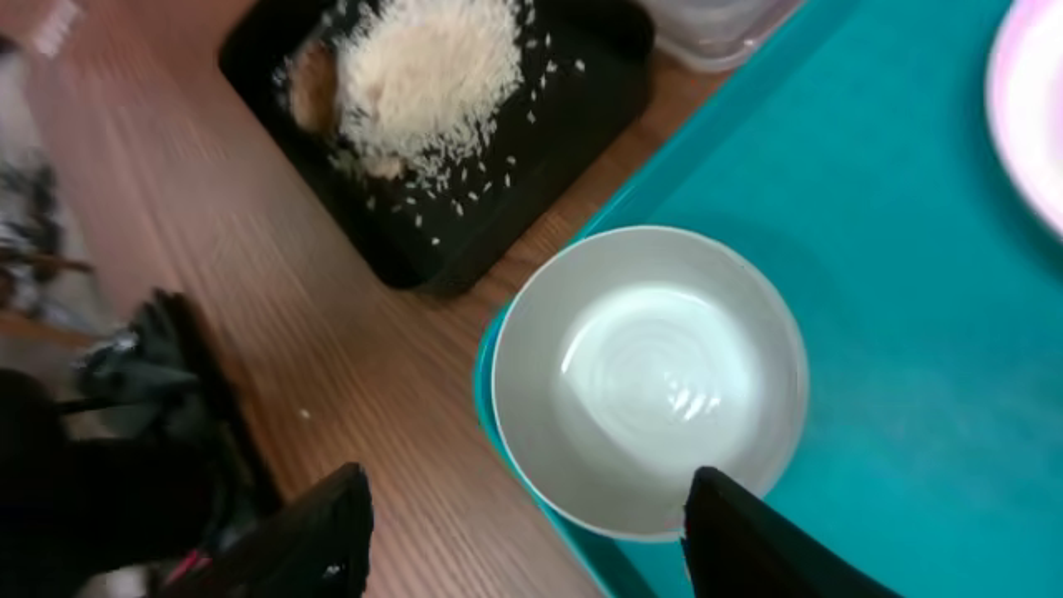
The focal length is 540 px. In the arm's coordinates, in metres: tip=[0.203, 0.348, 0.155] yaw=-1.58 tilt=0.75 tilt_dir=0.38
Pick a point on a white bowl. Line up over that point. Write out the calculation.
White bowl: pixel (648, 382)
Going straight down, the gripper lands at: (646, 462)
Error right in the picture: about 0.002 m
Error up in the picture: about 0.035 m
Picture right, in the arm's axes = (cos(yaw), sin(yaw)) = (cos(-1.58), sin(-1.58)) = (-0.009, -1.000)
Picture up, in the arm's axes = (-sin(yaw), cos(yaw)) = (1.000, -0.009)
Move = error right * picture right + error up * picture up = 0.002 * (-0.009, -1.000) + 0.035 * (1.000, -0.009) = (0.035, -0.002) m
Goal = tip + move = (0.203, 0.348) + (0.035, -0.002) = (0.238, 0.346) m
Length of the move = sqrt(0.035^2 + (-0.002)^2) = 0.035 m
Lined up already (within 0.02 m)? 0.035 >= 0.02, so no
